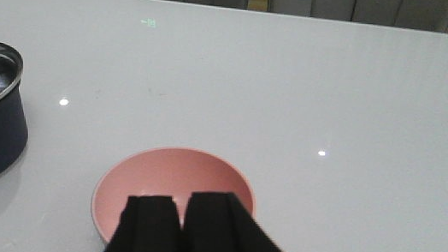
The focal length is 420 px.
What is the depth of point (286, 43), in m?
0.756
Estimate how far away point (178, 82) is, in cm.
63.5
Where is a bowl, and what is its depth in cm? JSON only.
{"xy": [177, 172], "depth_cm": 41.3}
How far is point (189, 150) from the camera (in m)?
0.411
